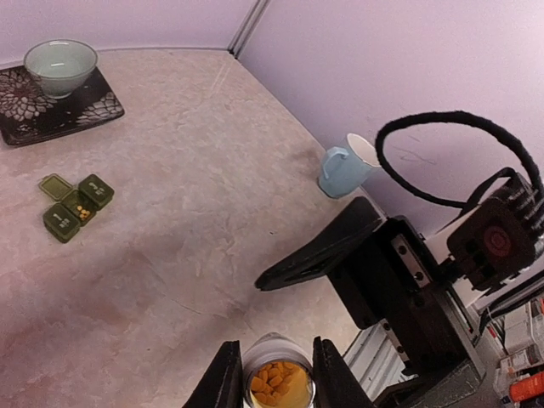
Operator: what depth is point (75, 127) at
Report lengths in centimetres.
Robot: around 35.4 centimeters
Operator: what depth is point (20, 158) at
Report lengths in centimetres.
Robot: around 29.2 centimeters
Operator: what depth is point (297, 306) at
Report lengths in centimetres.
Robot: around 38.4 centimeters
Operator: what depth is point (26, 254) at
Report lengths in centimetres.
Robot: around 24.1 centimeters
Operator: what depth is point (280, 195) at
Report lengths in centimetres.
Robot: around 50.3 centimeters
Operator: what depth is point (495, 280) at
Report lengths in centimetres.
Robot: around 10.9 centimeters
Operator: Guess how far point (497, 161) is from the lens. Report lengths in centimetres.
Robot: around 51.3 centimeters
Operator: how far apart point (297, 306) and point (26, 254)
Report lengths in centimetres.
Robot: around 33.7 centimeters
